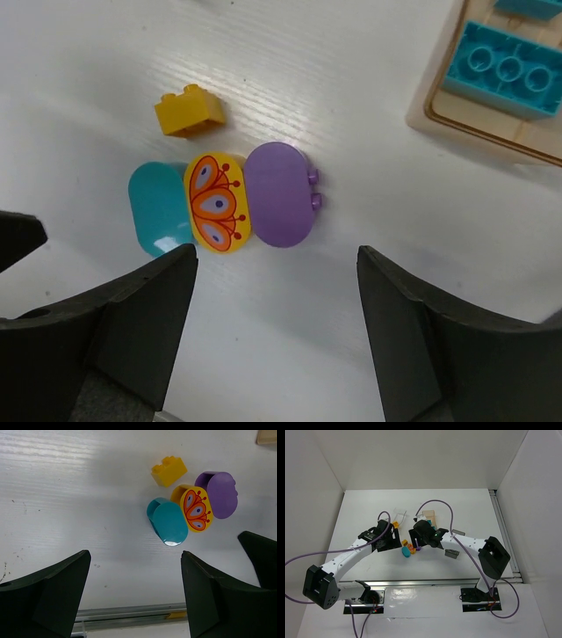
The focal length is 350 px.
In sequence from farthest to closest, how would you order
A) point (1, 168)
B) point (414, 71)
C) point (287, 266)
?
point (1, 168) > point (287, 266) > point (414, 71)

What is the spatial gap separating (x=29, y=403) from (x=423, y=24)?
0.244 meters

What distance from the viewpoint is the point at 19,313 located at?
0.915 feet

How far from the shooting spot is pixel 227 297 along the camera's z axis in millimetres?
250

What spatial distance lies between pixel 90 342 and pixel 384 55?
0.213 metres

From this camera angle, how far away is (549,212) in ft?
0.695

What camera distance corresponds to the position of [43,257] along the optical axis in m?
0.268

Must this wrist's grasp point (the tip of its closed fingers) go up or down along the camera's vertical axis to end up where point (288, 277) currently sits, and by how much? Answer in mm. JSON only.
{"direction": "down", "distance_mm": 30}

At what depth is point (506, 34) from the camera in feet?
0.588

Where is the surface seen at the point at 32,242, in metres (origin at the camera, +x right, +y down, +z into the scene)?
(-0.108, 0.015, 0.143)

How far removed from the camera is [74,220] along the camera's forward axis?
25.9 centimetres

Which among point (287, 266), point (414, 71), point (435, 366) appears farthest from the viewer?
point (287, 266)

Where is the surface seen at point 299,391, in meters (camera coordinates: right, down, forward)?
(0.008, 0.135, 0.253)

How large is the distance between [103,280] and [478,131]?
282mm

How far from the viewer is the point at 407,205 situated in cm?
22.3

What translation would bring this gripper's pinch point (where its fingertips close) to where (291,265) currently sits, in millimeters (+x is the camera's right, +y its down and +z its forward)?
(8, 21, 91)

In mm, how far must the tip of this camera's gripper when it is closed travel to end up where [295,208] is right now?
58

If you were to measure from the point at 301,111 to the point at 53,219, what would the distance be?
0.206 m

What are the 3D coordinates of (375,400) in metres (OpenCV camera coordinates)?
(0.062, 0.138, 0.245)

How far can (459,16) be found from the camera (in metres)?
0.204

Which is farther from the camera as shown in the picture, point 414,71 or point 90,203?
point 90,203

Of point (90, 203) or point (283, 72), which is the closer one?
point (283, 72)

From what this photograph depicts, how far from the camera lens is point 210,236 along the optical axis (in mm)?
212

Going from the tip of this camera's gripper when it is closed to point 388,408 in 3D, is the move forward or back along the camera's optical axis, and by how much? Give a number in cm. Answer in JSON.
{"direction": "back", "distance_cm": 4.5}

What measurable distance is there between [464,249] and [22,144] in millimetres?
325

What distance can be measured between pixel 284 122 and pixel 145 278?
0.501 feet

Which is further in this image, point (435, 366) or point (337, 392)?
point (337, 392)
